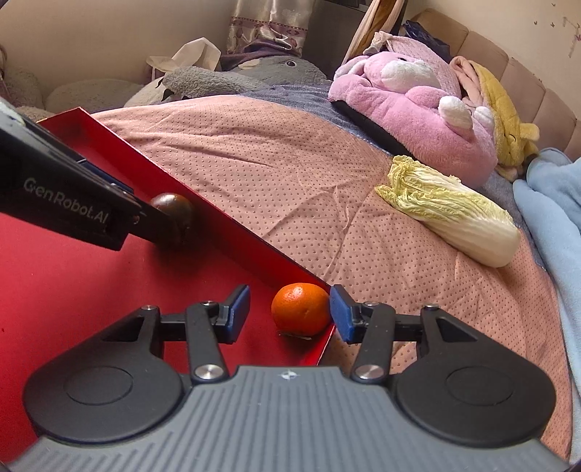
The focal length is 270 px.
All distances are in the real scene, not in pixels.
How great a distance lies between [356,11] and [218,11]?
0.802 meters

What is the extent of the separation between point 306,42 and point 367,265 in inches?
67.34

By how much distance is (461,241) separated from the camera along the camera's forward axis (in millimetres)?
285

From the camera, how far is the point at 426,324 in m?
0.078

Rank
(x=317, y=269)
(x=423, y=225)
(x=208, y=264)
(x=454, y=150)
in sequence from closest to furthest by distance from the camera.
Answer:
1. (x=208, y=264)
2. (x=317, y=269)
3. (x=423, y=225)
4. (x=454, y=150)

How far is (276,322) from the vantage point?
6.27 inches

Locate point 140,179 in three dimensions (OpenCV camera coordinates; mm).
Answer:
(-128, -41, 206)

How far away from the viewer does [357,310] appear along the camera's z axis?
0.100 meters

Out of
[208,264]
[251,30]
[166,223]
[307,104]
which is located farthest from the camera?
[251,30]

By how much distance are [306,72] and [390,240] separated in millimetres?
1077

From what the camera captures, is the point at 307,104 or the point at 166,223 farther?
the point at 307,104

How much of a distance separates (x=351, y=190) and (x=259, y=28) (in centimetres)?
130.7

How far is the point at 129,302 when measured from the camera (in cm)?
14.5

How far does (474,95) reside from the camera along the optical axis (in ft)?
2.658

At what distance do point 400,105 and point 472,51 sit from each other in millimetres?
1452

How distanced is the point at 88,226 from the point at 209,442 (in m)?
0.074

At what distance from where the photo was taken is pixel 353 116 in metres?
0.464

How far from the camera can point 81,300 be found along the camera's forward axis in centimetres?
13.0

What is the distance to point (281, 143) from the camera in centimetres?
34.0

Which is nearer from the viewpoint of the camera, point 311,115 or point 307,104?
point 311,115

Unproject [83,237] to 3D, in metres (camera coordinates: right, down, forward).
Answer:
(-0.068, 0.003, 0.071)

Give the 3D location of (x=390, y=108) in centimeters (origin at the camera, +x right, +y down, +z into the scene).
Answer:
(17.1, -20.1, 40.8)
